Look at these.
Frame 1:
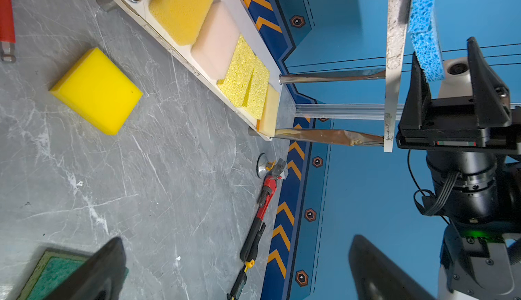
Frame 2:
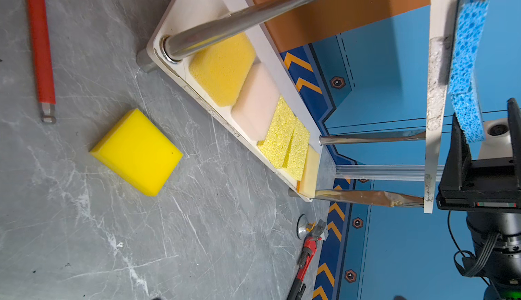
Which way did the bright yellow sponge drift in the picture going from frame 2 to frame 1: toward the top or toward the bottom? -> toward the top
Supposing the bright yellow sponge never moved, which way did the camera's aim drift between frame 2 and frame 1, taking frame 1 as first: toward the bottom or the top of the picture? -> the top
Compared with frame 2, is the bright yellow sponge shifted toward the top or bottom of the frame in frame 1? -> top
